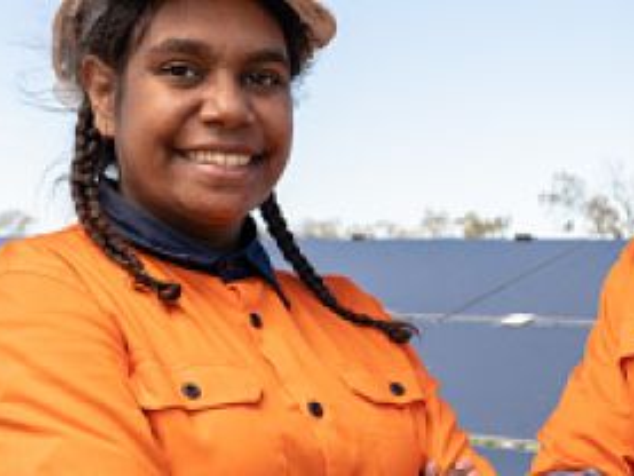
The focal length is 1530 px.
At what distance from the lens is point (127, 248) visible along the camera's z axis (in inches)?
96.4

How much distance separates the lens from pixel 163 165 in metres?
2.46

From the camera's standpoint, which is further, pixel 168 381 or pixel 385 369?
pixel 385 369

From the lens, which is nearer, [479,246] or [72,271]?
[72,271]

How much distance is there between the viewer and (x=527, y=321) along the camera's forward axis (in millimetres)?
5201

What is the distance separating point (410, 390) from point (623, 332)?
0.39 metres

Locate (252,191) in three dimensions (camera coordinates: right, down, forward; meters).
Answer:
(-0.10, -0.08, 2.52)

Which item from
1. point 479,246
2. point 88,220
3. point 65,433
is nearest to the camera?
point 65,433

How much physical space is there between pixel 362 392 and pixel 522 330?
2.63m

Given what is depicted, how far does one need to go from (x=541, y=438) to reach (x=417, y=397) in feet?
0.80

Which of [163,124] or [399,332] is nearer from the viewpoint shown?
[163,124]

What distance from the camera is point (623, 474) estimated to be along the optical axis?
2.54 meters

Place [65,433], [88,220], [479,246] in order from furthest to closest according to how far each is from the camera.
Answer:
[479,246] → [88,220] → [65,433]

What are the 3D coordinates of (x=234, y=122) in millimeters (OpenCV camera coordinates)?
(-128, -181, 2414)

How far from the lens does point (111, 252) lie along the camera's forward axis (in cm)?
244

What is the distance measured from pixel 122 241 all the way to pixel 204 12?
0.39m

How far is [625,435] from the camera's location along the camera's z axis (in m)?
2.56

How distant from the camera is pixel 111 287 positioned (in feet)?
7.77

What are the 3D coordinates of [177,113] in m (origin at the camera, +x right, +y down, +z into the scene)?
(-0.22, -0.19, 2.40)

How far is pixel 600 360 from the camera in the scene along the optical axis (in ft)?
8.66

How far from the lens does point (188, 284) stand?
251 cm

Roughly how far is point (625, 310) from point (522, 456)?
4.95 ft

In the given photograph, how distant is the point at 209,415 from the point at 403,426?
1.44ft
